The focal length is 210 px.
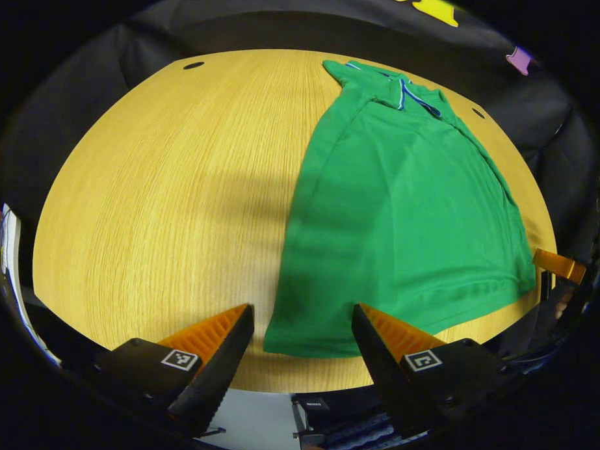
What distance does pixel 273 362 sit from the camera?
116 mm

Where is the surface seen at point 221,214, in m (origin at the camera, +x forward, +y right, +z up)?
(0.154, -0.061, 0.010)

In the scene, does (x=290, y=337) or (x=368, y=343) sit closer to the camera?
(x=368, y=343)

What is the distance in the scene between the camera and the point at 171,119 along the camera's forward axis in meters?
0.20

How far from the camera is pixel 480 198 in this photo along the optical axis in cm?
18.9

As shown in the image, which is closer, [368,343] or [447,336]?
[368,343]

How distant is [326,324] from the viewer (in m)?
0.13

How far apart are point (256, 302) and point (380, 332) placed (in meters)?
0.08

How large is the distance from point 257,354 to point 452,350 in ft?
0.40

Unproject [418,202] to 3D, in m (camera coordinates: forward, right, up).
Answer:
(0.173, 0.111, 0.024)

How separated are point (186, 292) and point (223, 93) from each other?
29.1 cm

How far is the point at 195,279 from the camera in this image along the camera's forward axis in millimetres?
132

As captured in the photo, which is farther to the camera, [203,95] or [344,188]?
[203,95]

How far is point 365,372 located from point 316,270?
104mm

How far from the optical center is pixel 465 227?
0.553 ft

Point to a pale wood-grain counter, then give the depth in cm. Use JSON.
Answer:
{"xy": [166, 204], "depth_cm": 15.2}

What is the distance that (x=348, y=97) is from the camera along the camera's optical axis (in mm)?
236

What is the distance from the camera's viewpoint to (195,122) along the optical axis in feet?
0.65
